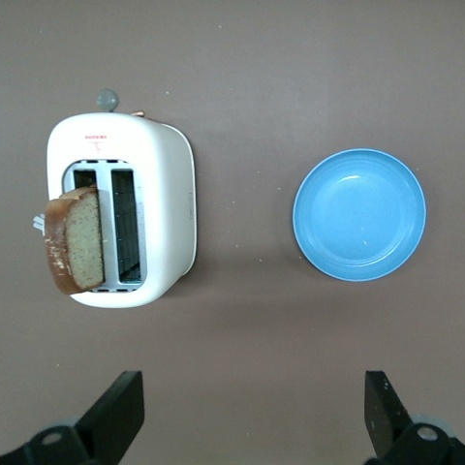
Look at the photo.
> Is the strip of image to the left of the toaster narrower than the strip to its right?
A) no
B) yes
B
> Which side of the photo is the toaster on, right or left?
A) right
B) left
B
